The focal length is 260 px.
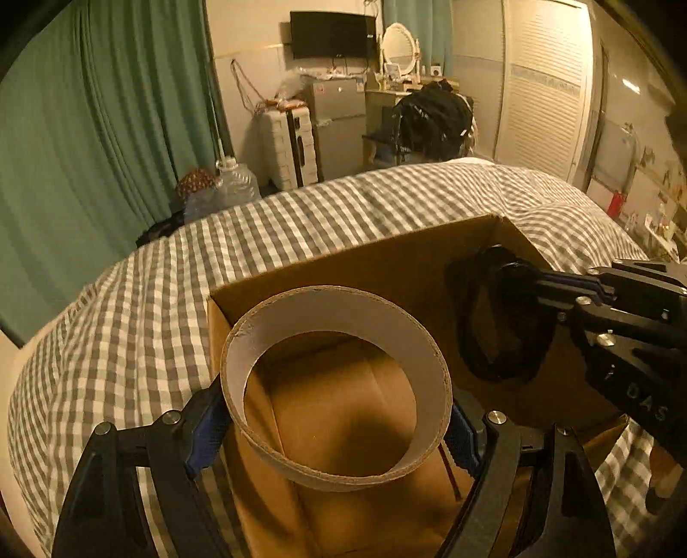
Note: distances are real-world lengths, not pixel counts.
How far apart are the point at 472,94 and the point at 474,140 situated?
1.349 metres

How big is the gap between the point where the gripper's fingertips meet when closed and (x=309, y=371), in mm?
91

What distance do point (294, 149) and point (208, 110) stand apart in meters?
0.813

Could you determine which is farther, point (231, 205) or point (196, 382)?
point (231, 205)

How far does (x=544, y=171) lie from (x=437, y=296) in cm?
245.5

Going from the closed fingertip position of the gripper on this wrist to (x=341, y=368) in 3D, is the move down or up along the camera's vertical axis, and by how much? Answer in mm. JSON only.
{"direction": "down", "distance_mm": 29}

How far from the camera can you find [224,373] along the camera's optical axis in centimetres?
8.4

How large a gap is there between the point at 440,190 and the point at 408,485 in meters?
0.370

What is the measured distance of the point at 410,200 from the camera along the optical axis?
1.116ft

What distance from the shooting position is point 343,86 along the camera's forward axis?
1.391 m

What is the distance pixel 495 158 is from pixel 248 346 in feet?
9.347

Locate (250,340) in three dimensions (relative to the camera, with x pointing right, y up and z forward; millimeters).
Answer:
(-35, -20, 107)

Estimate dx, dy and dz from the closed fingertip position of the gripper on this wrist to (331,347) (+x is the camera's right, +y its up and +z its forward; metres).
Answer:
(-0.002, -0.012, 0.096)

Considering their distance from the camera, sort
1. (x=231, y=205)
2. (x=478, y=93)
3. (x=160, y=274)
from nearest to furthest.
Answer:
(x=160, y=274)
(x=231, y=205)
(x=478, y=93)

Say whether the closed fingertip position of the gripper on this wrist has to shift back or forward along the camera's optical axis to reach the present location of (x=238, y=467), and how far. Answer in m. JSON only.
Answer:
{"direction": "back", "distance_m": 0.043}

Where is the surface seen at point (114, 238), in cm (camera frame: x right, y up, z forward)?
(-129.7, 32.8, 113.7)

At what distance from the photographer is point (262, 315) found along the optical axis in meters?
0.107

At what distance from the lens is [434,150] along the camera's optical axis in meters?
1.118

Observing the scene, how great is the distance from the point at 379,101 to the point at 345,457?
2184mm

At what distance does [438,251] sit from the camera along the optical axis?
18.0 cm

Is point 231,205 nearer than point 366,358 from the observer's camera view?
No

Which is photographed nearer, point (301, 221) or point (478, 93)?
point (301, 221)

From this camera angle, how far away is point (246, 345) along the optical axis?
105 millimetres

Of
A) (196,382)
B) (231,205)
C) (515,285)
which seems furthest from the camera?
(231,205)

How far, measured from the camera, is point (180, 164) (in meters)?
1.648

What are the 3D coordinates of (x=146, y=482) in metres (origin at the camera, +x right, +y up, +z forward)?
(-0.124, -0.125, 0.106)

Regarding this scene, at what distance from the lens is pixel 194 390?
17.5cm
